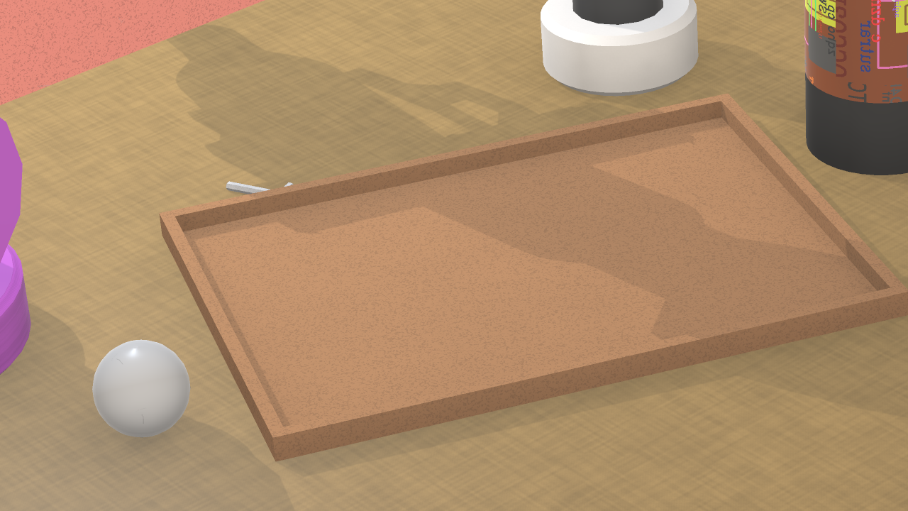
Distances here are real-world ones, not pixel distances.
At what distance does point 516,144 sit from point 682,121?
90mm

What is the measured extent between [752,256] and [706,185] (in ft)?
0.24

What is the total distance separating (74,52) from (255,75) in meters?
0.45

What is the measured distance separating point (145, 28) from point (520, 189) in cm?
65.4

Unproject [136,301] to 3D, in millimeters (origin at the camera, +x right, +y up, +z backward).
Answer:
(-151, -22, -1475)

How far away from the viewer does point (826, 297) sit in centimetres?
142.9

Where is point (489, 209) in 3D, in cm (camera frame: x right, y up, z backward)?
(1.7, 2.2, -152.3)

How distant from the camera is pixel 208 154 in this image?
5.251ft

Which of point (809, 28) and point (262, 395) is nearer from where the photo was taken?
point (262, 395)

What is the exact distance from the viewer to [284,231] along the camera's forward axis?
1.52 m

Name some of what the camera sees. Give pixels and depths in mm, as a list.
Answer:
- ball (141, 388): 1345 mm

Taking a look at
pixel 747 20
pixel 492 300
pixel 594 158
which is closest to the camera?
pixel 492 300

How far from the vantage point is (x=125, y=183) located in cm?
157.9

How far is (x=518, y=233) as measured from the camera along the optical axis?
1501mm

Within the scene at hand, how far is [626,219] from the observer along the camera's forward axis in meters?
1.50

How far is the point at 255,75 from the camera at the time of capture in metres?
1.68

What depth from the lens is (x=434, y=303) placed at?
4.753 feet

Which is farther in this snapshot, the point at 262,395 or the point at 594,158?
the point at 594,158
